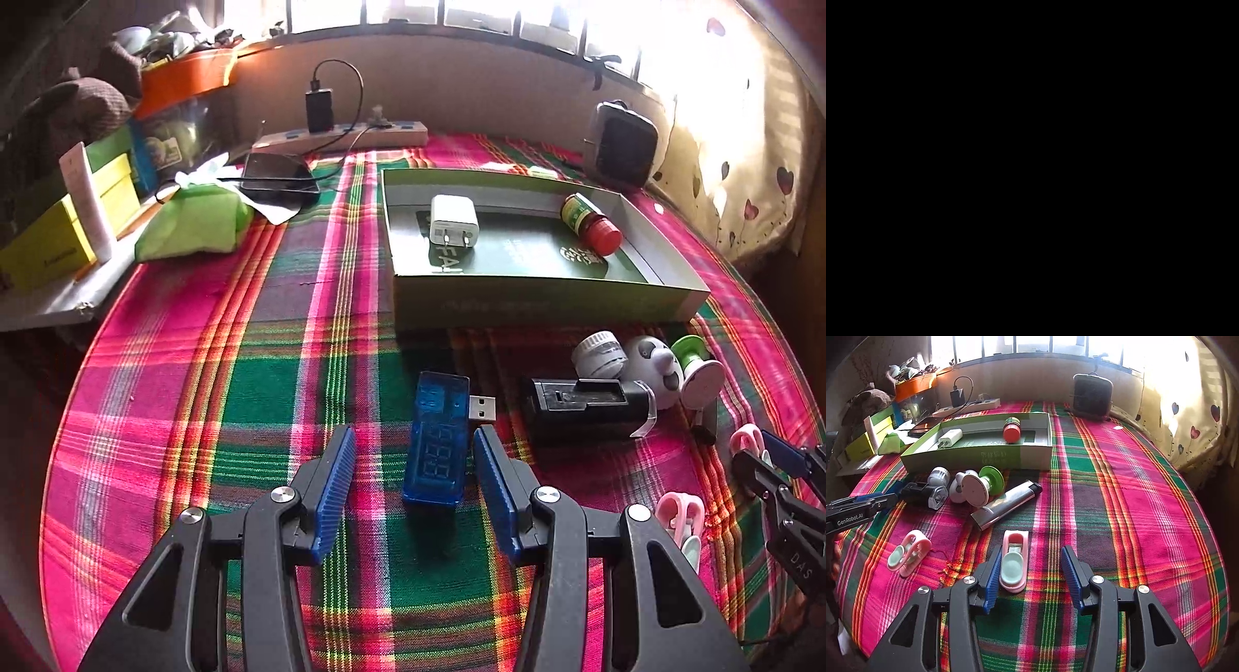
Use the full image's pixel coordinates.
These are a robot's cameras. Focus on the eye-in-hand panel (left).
- Looking at the picture, what's the actual width of the blue USB meter @ (437, 445) (centimetres)? Round it. Return JSON.
- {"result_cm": 2}
- I'm wondering how far the red-capped bottle @ (591, 224) is from the plaid cloth @ (207, 393). Report lengths in centimetres. Round it. Return JSON.
- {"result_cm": 29}
